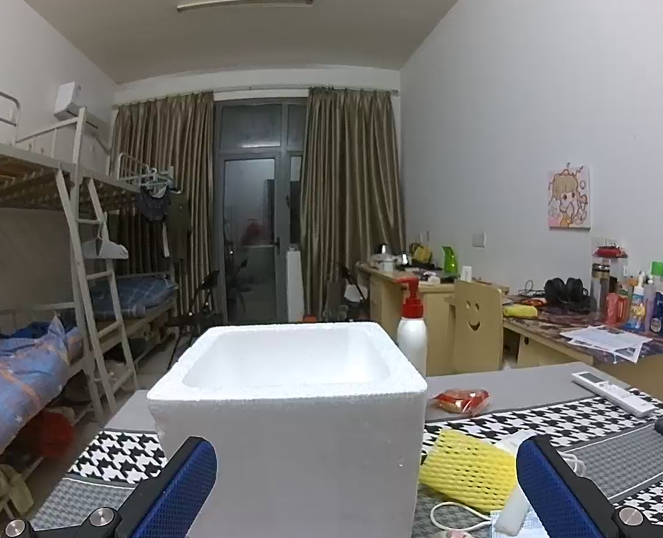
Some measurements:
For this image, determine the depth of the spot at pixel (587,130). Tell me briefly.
Estimated at 1.29 m.
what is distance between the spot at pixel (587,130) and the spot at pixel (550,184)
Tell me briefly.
approx 0.38 m
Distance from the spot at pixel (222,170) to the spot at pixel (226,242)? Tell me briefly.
Best guess: 0.83 m.
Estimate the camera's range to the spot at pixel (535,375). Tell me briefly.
Somewhere near 0.61 m.
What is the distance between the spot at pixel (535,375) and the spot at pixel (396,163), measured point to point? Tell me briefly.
Estimated: 3.67 m.
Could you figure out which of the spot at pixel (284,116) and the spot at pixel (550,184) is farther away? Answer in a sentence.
The spot at pixel (284,116) lies farther out.
